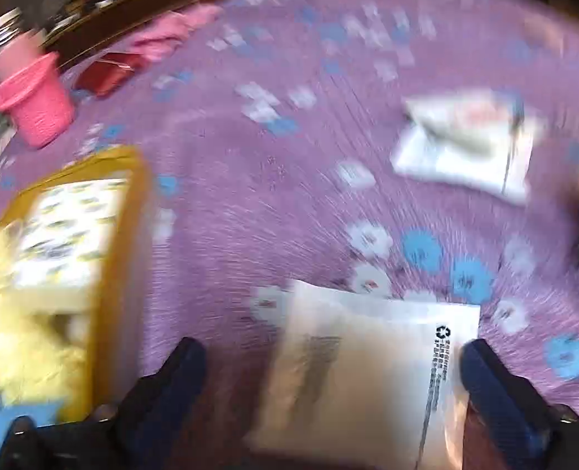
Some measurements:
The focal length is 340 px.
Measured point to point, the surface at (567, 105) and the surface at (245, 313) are 290 mm apart.
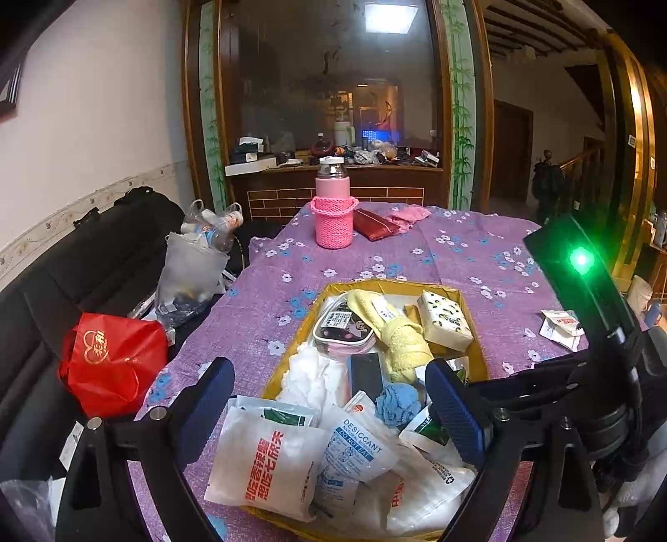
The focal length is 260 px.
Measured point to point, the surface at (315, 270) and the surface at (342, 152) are 999 mm apart.
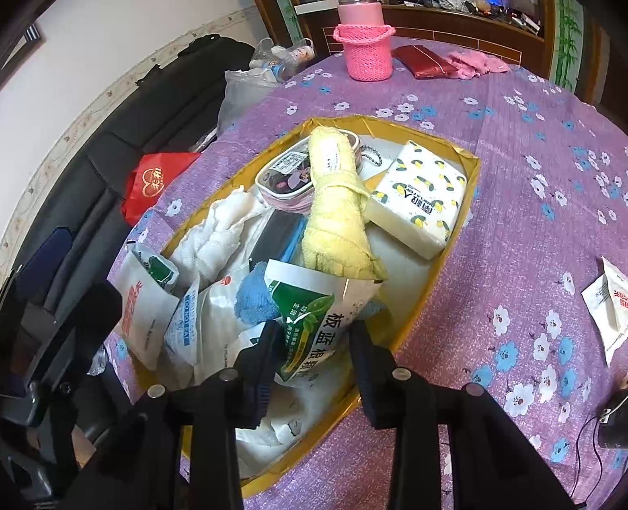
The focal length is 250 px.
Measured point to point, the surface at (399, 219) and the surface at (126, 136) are 1122 mm apart.
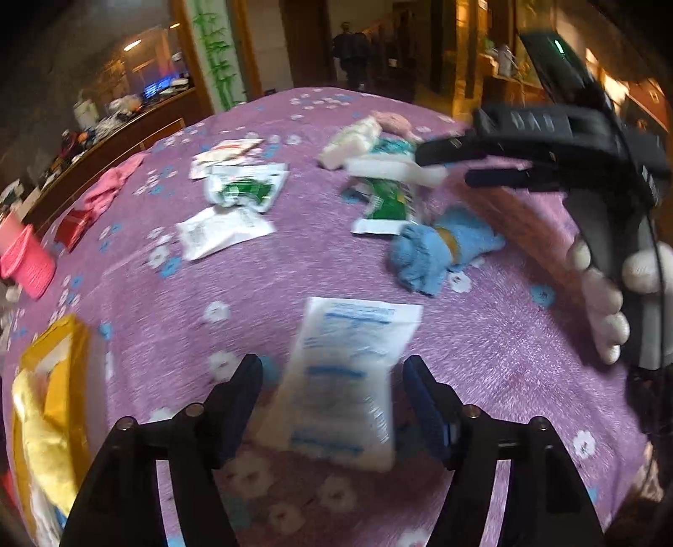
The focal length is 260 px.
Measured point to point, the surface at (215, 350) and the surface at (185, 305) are 49 mm apart.
